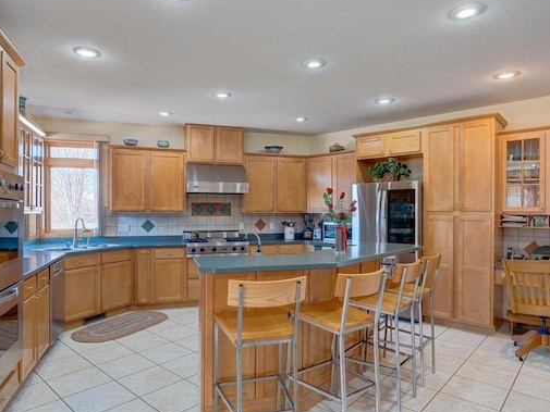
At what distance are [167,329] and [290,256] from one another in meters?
2.09

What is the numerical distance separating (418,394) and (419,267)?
931 millimetres

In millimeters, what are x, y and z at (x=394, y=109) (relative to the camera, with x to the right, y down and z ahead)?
(1470, -1191, 4480)

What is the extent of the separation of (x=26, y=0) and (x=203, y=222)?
3.71 m

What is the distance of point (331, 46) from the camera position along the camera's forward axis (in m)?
2.77

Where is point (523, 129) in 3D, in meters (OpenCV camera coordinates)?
(2.66, -0.82, 3.95)

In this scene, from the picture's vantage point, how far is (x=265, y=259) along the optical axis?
2.50 metres

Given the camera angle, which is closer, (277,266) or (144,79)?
(277,266)

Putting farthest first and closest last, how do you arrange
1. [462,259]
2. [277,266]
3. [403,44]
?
[462,259], [403,44], [277,266]

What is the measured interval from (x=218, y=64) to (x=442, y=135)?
8.94 feet

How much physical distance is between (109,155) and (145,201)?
786 millimetres

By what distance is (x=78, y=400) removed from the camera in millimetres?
2441

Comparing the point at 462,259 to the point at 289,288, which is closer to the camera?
the point at 289,288

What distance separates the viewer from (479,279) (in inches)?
157

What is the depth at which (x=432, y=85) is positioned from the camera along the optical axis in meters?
3.64

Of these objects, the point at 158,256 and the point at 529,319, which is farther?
the point at 158,256

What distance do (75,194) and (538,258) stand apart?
5.69 metres

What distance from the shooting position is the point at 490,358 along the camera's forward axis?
10.9 feet

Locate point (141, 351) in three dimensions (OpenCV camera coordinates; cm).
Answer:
(-130, 141, 334)

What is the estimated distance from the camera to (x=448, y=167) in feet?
13.8

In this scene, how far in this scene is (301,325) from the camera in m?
2.43

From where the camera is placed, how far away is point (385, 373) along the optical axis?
296 centimetres

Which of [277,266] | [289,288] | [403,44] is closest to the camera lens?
[289,288]
